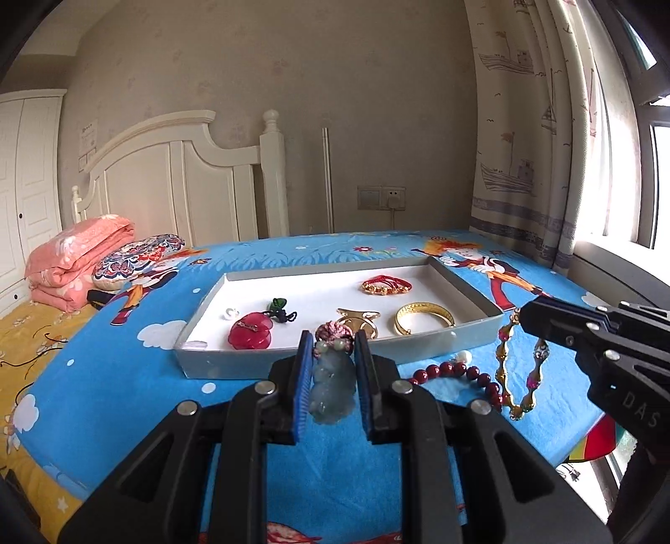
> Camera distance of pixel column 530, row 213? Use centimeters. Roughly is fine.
I'd estimate 53 cm.
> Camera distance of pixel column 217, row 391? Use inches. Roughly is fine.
Estimated at 7 in.
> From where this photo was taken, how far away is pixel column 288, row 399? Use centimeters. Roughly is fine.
Roughly 8 cm from the viewpoint.
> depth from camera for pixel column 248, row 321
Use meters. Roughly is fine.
Approximately 0.23 m.
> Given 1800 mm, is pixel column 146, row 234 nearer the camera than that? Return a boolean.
true
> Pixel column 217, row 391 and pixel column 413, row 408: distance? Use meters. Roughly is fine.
Roughly 0.17 m in a straight line.
